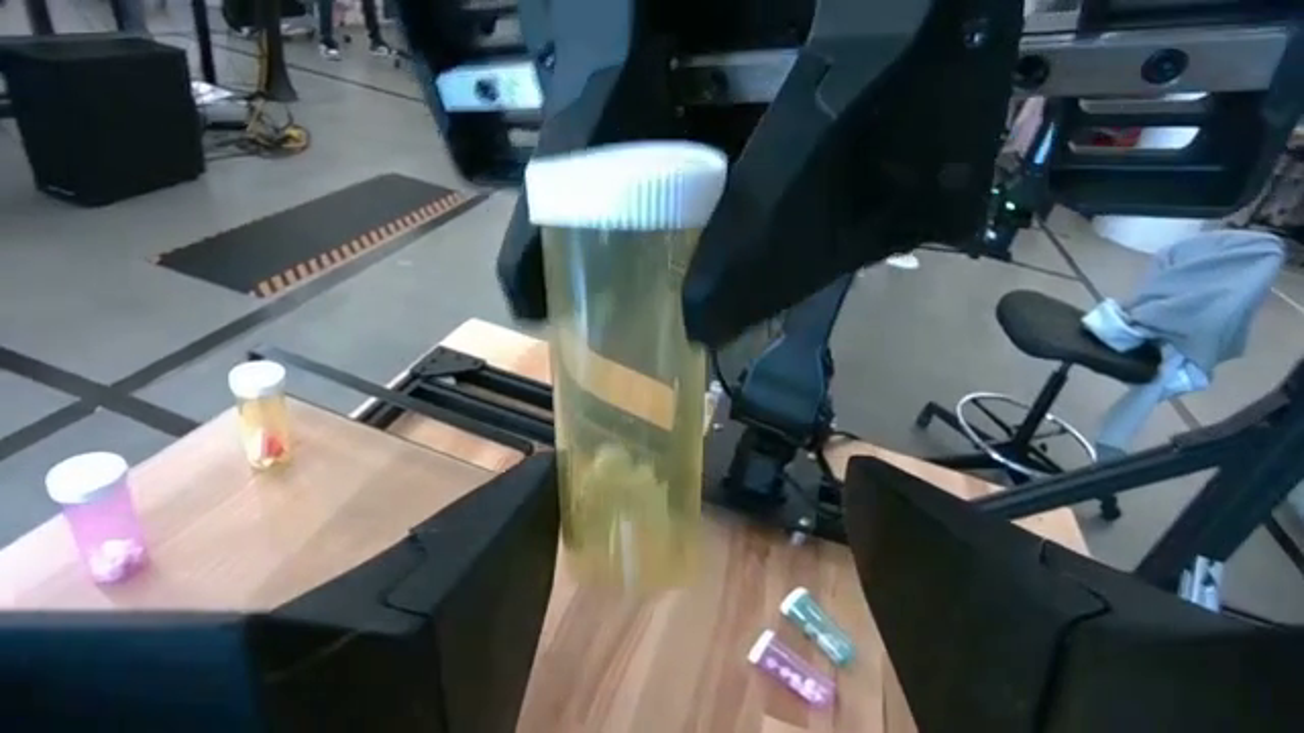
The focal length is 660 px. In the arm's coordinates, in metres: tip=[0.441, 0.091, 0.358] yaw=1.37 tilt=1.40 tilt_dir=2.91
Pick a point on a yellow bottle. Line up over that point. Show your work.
Yellow bottle: pixel (618, 367)
Going straight down, the gripper lands: below the picture
Gap right in the picture ~ -0.019 m
Gap up in the picture ~ 0.000 m
Picture right, in the arm's axes = (cos(yaw), sin(yaw)) = (cos(1.37), sin(1.37)) = (0.199, 0.980)
Picture up, in the arm's axes = (-sin(yaw), cos(yaw)) = (-0.980, 0.199)
Move = gap right * picture right + gap up * picture up = -0.019 * (0.199, 0.980) + 0.000 * (-0.980, 0.199) = (-0.004, -0.019) m
Target = tip + move = (0.441, 0.091) + (-0.004, -0.019) = (0.437, 0.072) m
Distance to move = sqrt((-0.004)**2 + (-0.019)**2) = 0.019 m
Lined up before the move (within 0.02 m)? 0.019 < 0.02, so yes
